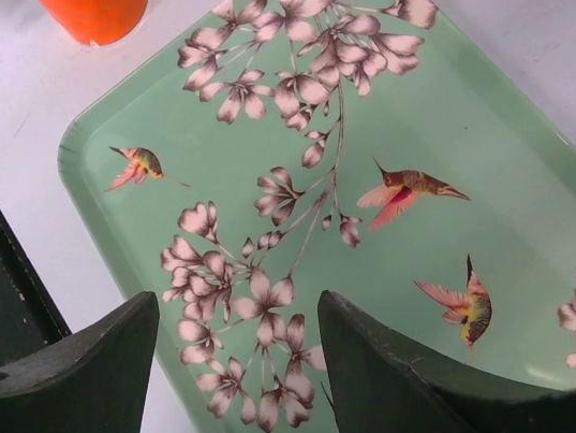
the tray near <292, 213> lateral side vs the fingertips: right
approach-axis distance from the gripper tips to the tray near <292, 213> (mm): 138
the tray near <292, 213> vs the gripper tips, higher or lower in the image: higher
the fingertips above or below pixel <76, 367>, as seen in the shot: above
